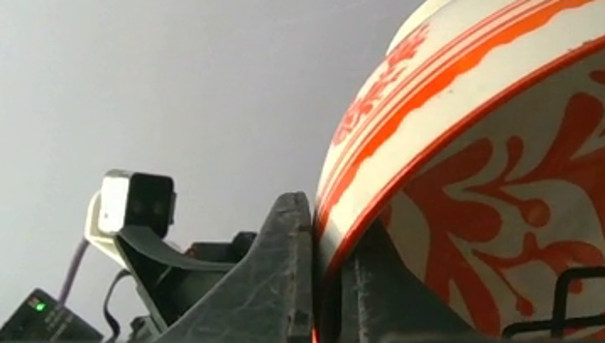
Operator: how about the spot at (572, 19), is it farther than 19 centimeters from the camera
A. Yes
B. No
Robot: B.
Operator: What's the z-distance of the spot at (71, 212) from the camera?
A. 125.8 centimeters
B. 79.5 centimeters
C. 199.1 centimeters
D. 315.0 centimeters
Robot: B.
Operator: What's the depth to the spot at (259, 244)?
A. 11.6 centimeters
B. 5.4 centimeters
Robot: A.
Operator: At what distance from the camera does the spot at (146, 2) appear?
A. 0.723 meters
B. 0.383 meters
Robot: A.
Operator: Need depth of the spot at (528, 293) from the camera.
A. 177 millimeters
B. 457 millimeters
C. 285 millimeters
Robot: A.
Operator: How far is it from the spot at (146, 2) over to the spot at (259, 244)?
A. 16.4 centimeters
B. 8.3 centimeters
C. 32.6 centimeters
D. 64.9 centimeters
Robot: D.
